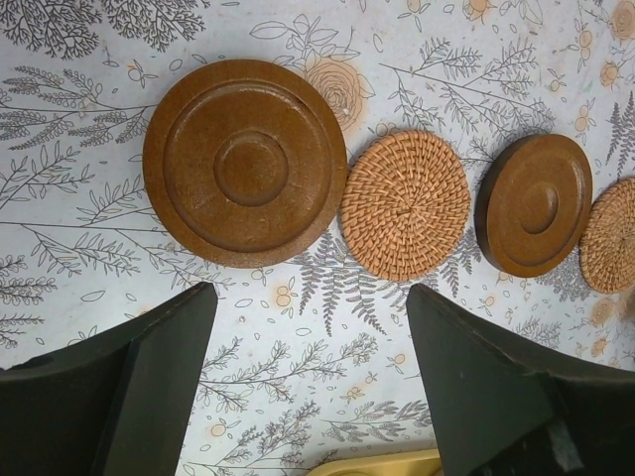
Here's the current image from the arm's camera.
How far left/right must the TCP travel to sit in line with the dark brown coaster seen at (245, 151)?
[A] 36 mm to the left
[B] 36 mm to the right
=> A
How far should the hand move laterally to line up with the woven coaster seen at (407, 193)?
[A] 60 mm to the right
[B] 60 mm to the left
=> A
